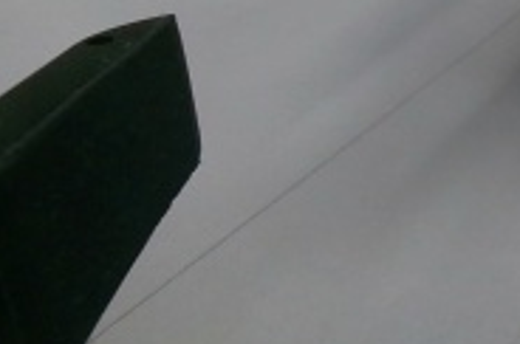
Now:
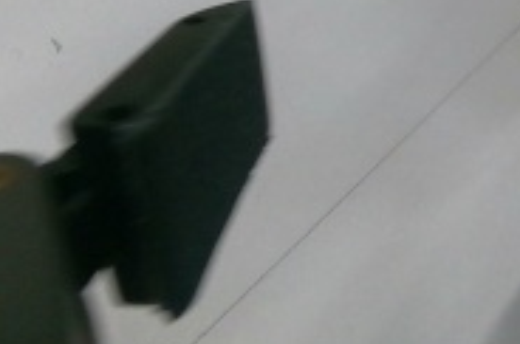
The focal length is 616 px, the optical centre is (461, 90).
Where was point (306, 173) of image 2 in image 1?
[333, 107]
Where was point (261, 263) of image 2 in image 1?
[290, 177]
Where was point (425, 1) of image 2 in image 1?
out of view
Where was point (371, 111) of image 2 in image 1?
[393, 63]
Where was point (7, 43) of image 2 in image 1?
out of view
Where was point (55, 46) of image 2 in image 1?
out of view
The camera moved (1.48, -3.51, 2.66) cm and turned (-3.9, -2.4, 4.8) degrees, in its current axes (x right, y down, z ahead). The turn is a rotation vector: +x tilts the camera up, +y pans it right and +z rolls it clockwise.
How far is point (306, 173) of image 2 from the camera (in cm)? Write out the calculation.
In image 1: (333, 107)
Lens distortion: small
Without the rotation = (333, 107) rotated by (3.9, 2.4, -4.8) degrees = (360, 75)
Shift in y = 75 - 173 = -98 px
Pixels from centre = 75 - 90 = -15 px
Depth = (focal length * move down - pixels from centre * move ahead) / shift = (616 * (-3.51) - (-15) * 2.66) / (-98) = (-2162.16 - (-39.9)) / (-98) = -2122.26 / (-98) = 21.7 cm
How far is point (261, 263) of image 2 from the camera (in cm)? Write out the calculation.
In image 1: (290, 177)
Lens distortion: small
Without the rotation = (290, 177) rotated by (3.9, 2.4, -4.8) degrees = (325, 147)
Shift in y = 147 - 263 = -116 px
Pixels from centre = 147 - 90 = 57 px
Depth = (focal length * move down - pixels from centre * move ahead) / shift = (616 * (-3.51) - 57 * 2.66) / (-116) = (-2162.16 - 151.62) / (-116) = -2313.78 / (-116) = 19.9 cm
